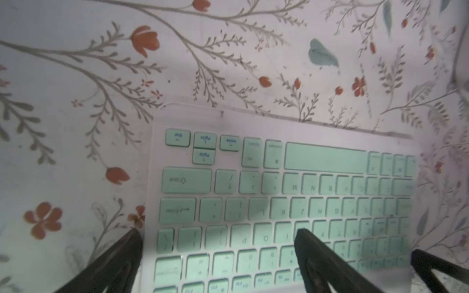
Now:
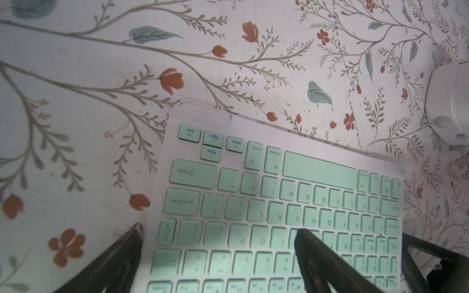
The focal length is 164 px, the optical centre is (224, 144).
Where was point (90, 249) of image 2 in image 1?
[68, 223]
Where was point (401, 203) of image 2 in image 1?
[416, 180]
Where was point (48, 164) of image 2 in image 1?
[14, 135]
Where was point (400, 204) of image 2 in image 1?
[414, 182]
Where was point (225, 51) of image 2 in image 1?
[208, 4]
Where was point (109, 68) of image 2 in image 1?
[71, 27]
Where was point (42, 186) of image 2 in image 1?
[11, 159]
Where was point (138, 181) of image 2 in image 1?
[113, 154]
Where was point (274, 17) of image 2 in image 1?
out of view
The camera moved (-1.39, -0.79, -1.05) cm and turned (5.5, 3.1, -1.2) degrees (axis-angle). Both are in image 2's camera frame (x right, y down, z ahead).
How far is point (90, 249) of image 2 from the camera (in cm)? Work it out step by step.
Same point in image 1: (68, 223)
Lens distortion: small, but non-square pixels can throw off triangulation
Depth ≈ 8.3 cm
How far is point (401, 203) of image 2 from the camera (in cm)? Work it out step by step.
Same point in image 1: (416, 180)
Lens distortion: small
With the camera's turn undone = (416, 180) rotated by (-5.5, -3.1, 1.2) degrees = (400, 198)
Disparity in y = 198 - 203 = -5 px, too small to triangulate
Depth ≈ 15.7 cm
